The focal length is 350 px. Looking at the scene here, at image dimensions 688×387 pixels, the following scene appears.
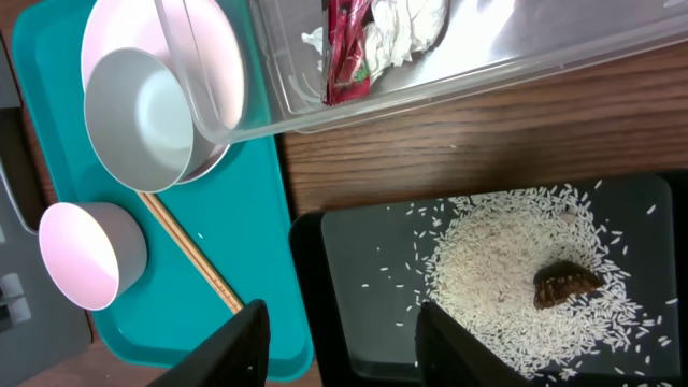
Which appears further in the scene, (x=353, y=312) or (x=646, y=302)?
(x=353, y=312)

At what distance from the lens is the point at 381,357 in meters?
0.323

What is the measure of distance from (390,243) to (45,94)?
424 mm

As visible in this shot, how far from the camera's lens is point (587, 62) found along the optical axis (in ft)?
0.733

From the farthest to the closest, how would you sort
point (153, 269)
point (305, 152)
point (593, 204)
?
point (153, 269) → point (305, 152) → point (593, 204)

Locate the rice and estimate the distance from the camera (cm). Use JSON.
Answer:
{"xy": [505, 268], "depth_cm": 26.3}

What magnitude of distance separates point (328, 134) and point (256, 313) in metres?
0.226

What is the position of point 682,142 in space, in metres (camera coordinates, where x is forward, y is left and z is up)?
(0.217, -0.214, 0.031)

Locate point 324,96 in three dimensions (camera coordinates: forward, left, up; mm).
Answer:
(229, 11, 63)

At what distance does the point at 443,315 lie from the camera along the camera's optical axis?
0.082 m

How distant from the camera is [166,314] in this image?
41.1cm

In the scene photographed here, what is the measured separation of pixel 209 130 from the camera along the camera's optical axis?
0.208 meters

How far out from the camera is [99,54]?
33.9 centimetres

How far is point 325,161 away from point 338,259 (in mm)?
89

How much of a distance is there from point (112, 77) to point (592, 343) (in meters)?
0.453

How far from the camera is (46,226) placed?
38.4 cm

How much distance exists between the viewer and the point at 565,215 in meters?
0.244
